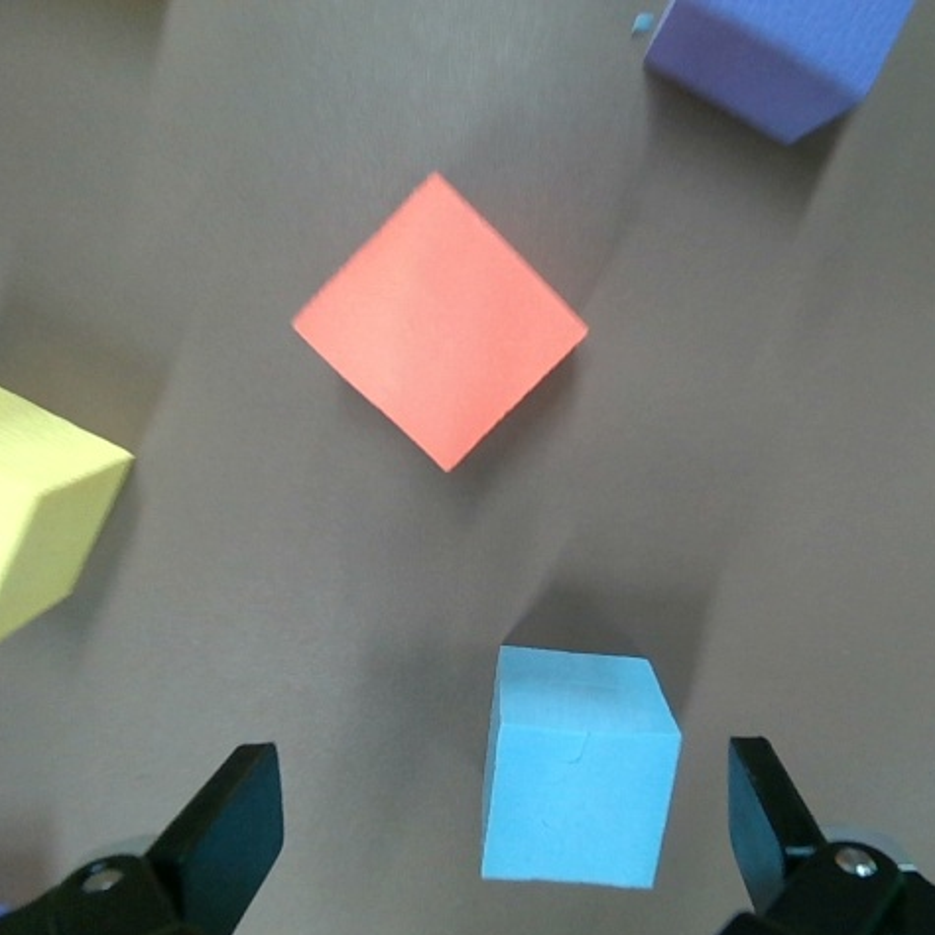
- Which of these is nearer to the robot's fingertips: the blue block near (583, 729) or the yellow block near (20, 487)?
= blue block
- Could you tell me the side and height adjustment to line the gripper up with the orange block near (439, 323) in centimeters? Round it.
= left: 2, up: 10
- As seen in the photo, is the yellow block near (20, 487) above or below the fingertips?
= above
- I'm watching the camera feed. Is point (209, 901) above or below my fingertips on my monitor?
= below
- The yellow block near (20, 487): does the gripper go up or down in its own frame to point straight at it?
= up
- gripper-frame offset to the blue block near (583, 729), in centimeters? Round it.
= right: 2, down: 3, forward: 8
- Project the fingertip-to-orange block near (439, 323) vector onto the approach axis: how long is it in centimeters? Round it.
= 6
